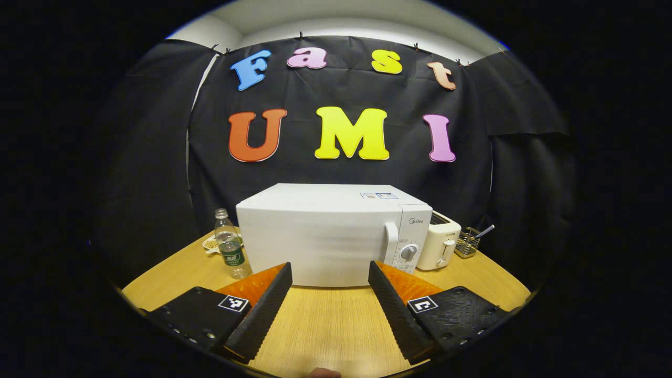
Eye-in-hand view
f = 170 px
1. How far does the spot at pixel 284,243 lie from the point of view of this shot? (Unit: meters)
0.295 m.
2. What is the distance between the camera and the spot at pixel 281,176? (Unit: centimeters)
70.8 cm.
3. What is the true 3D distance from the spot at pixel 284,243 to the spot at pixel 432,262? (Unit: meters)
0.385 m.
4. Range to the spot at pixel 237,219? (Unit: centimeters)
71.0 cm.
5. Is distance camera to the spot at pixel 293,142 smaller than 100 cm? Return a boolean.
True
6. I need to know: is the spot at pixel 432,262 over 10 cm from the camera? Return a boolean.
True
